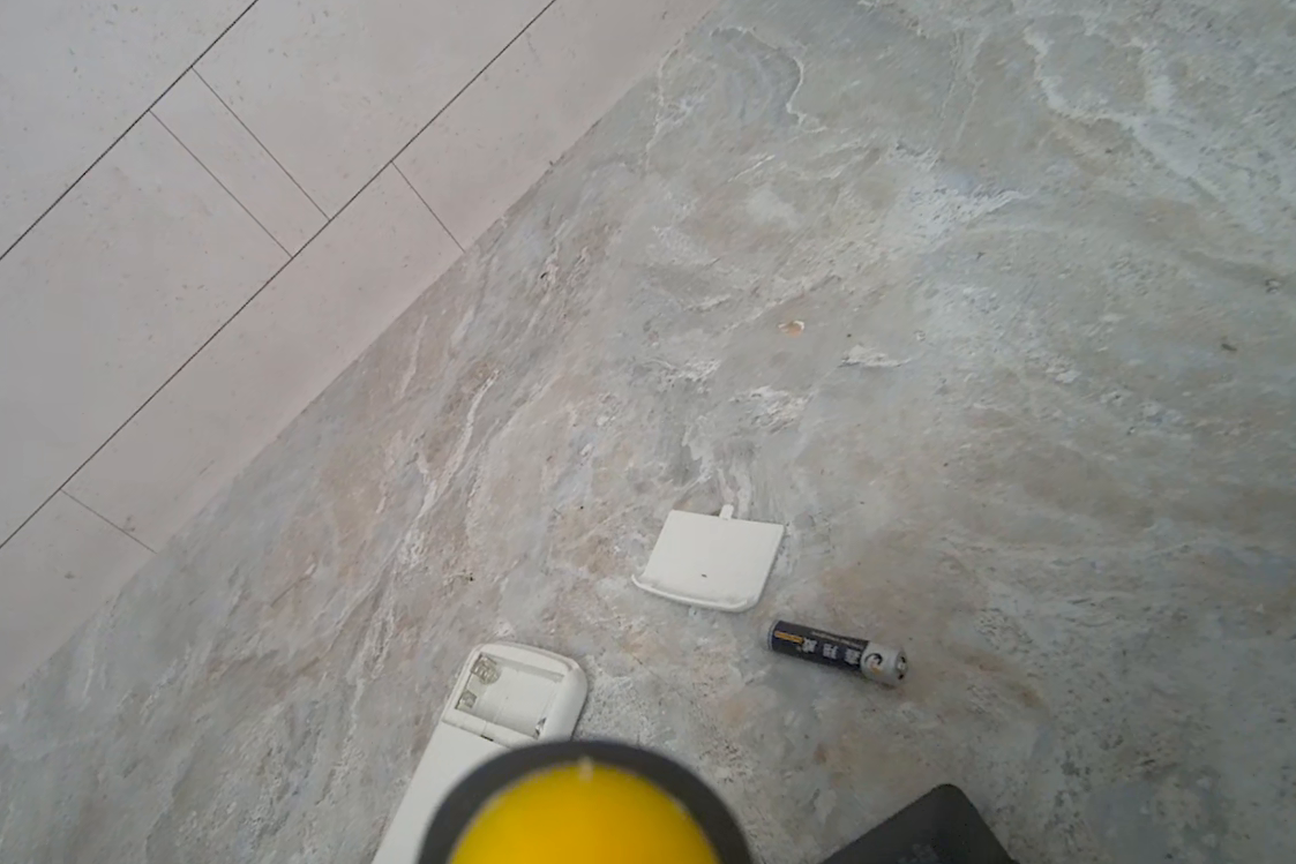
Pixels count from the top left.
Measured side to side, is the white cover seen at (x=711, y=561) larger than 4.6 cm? No.
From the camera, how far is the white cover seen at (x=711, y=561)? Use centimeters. 28.0
